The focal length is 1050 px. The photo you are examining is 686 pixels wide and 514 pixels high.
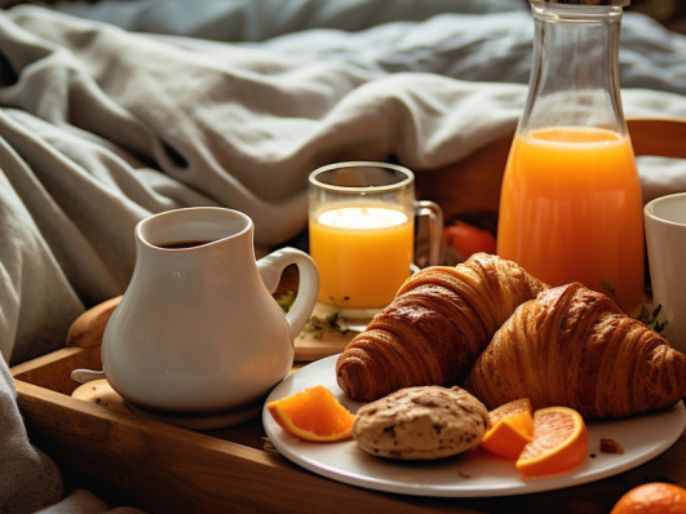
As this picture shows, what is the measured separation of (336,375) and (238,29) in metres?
1.32

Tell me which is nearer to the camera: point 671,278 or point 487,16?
point 671,278

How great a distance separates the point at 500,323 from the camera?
0.85 metres

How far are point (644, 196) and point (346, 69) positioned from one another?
0.47 m

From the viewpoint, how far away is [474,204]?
4.23 ft

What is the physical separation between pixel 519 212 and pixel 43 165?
515mm

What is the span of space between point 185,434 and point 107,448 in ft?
0.25

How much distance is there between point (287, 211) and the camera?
4.03 feet

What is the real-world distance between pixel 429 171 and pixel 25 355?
0.53 metres

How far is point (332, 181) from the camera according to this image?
3.50 feet

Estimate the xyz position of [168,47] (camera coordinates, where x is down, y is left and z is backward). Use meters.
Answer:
(-0.28, 0.24, -1.43)

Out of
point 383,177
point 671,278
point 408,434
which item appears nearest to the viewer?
point 408,434

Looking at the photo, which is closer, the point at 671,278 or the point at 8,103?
the point at 671,278

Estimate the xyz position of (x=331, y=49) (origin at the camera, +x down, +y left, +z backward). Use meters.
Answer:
(-0.34, 0.02, -1.72)

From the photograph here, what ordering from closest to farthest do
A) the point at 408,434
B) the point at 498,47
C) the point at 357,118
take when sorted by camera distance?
the point at 408,434 → the point at 357,118 → the point at 498,47

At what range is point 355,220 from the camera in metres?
1.04

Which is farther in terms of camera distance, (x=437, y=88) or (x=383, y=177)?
(x=437, y=88)

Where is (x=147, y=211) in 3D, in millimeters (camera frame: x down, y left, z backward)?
(-51, 218, -1185)

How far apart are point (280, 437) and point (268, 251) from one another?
52 cm

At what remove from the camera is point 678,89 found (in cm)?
162

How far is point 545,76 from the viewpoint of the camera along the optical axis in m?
0.96

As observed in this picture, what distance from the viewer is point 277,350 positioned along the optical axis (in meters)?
0.82

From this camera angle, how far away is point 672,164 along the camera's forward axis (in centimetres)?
117
